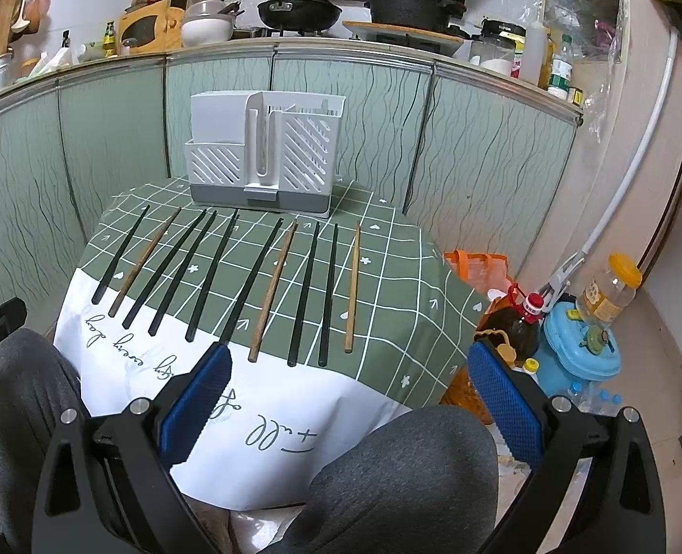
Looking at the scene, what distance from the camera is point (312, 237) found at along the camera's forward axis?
1.346ft

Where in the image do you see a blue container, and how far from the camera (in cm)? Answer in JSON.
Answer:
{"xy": [583, 355], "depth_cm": 51.8}

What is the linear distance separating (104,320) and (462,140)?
0.83 meters

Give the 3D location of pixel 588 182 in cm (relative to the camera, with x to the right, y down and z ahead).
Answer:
(62.5, -23.2, 51.3)

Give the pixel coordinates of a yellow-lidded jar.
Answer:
[608, 289]

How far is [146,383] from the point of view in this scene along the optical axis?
0.665ft

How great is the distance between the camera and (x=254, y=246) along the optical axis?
0.38m

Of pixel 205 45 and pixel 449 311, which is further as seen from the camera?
pixel 205 45

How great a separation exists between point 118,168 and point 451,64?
1.05 m

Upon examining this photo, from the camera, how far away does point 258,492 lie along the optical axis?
185 millimetres

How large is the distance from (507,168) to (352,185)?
1.518 ft

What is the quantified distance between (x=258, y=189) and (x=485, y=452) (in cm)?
43.7

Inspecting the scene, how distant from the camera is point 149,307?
0.27 m

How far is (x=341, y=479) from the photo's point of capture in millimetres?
174

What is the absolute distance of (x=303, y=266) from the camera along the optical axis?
0.36 meters

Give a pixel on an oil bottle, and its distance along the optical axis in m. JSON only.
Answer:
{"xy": [517, 326], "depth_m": 0.577}

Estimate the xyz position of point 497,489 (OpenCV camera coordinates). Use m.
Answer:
(0.120, 0.169, 0.160)

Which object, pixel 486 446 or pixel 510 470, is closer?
pixel 486 446

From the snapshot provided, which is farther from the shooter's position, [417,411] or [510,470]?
[510,470]

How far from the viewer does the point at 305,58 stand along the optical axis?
0.64 metres
